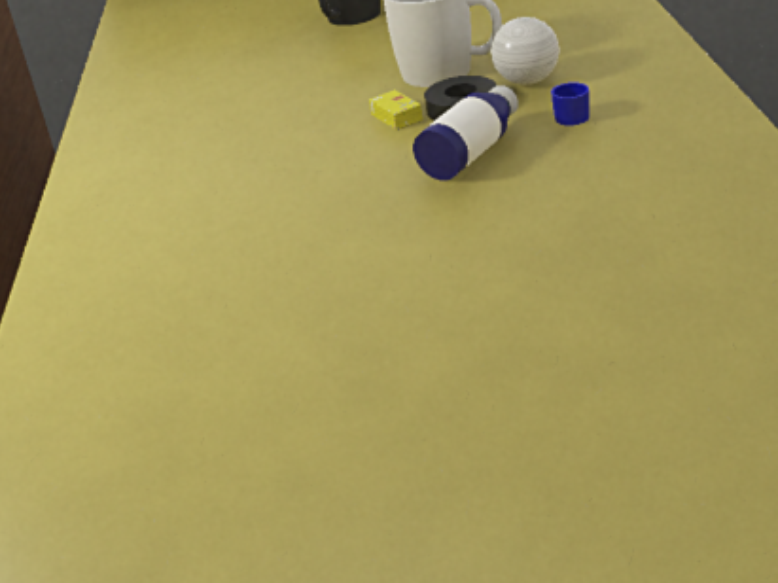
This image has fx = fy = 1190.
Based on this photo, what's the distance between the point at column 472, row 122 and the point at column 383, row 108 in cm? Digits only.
14.1
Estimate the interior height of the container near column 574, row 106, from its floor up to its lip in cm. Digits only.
2.6
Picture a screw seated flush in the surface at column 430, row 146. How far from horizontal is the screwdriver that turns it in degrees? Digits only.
0
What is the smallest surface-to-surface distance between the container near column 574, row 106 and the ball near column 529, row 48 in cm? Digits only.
5.1
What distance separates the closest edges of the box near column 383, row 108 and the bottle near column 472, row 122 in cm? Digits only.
6.2
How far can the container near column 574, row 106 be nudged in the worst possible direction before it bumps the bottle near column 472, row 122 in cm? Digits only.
3.1
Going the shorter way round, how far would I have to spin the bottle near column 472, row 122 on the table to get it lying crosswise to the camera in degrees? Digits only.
55
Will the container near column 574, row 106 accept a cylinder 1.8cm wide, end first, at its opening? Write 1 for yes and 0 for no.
1
